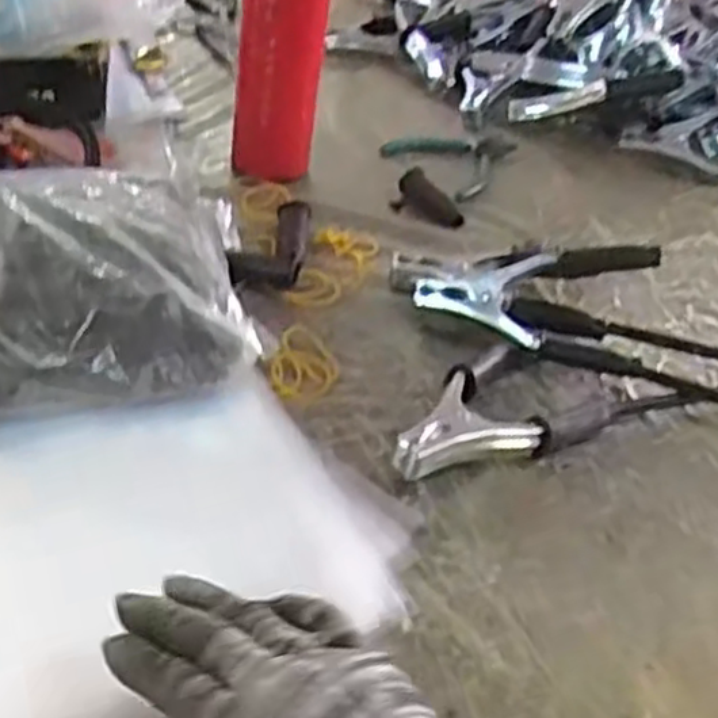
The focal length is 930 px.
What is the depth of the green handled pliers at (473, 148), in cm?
78.5
